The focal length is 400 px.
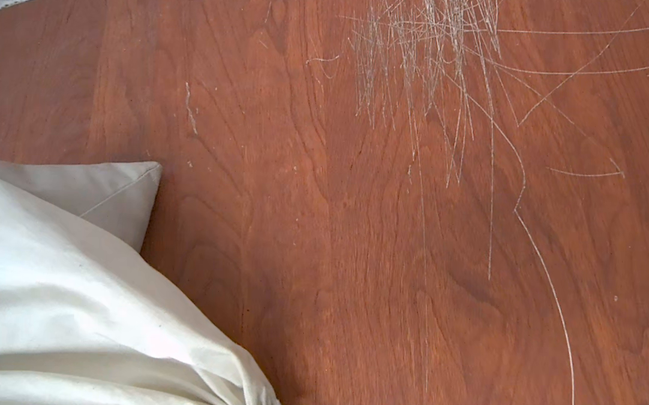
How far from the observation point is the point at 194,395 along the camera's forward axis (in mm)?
239

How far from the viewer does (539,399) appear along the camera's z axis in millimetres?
193

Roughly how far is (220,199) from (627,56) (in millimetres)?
304

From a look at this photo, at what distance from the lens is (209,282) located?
300 millimetres

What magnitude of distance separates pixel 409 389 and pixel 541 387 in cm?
7.4

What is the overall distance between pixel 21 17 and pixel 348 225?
0.45m

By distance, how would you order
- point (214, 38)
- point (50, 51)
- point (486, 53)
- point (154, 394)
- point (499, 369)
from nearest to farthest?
point (499, 369) → point (154, 394) → point (486, 53) → point (214, 38) → point (50, 51)

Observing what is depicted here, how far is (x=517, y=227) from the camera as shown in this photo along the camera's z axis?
23.3 cm

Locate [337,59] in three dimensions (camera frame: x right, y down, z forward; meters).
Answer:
(0.014, -0.106, 0.339)

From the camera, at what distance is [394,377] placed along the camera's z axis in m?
0.23

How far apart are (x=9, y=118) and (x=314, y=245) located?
1.132ft

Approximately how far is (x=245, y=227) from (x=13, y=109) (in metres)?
0.29

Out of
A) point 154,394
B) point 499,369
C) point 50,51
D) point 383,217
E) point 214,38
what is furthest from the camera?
point 50,51

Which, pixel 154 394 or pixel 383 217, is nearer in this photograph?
pixel 154 394

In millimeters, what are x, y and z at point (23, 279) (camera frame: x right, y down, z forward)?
(-152, 39, 242)

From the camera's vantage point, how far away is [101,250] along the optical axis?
0.24 metres

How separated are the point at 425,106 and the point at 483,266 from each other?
0.392 feet

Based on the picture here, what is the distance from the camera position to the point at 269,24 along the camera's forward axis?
38.2cm

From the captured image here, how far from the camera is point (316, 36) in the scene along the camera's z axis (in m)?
0.36

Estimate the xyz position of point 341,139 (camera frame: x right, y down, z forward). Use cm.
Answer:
(1.5, -4.2, 30.7)

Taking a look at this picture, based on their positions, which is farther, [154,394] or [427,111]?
[427,111]

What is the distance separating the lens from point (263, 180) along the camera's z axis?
318 millimetres
